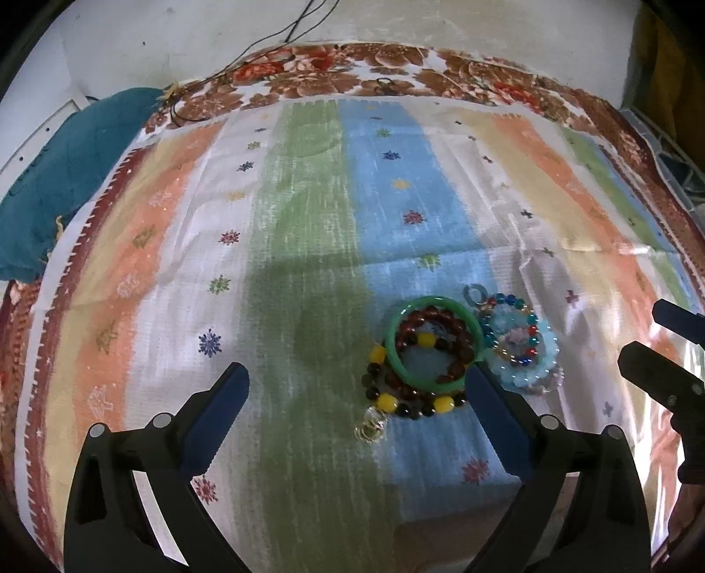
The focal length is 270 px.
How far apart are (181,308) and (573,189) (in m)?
0.557

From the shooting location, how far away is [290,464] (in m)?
0.147

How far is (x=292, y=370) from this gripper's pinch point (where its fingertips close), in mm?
76

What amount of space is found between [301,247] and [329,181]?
3.92 inches

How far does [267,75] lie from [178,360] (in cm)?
68.5

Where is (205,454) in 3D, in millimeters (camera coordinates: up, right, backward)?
(-54, -50, -67)

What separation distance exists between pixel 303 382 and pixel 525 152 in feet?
1.573

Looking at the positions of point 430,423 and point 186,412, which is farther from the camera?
point 430,423

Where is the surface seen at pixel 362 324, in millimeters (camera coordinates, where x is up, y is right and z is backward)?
(-26, 4, -206)

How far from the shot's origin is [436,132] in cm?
35.5

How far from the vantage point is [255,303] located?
21.3cm

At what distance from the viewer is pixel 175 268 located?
0.751ft

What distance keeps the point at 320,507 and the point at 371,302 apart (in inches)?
6.22

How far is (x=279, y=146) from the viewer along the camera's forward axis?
0.331m

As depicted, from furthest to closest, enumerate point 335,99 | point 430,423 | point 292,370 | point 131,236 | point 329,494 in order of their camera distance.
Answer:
point 335,99, point 131,236, point 292,370, point 430,423, point 329,494

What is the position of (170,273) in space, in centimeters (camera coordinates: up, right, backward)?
(1.8, -18.8, -22.6)

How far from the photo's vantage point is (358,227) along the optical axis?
25.5cm

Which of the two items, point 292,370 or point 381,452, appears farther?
point 292,370

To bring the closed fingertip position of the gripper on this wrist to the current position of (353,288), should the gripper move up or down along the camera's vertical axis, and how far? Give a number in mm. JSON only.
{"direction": "up", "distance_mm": 37}

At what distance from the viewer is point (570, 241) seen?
24.4 cm

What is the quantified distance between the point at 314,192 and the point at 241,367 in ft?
0.741

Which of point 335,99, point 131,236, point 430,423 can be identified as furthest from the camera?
point 335,99

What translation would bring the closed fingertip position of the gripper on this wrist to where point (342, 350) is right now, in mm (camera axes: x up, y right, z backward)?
(-9, -11, -65)

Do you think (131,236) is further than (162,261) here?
Yes

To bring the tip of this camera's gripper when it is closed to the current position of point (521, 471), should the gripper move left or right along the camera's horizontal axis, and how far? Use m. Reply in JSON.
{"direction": "right", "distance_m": 0.049}

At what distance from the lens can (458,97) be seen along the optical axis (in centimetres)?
46.4

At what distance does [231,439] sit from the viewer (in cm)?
15.3
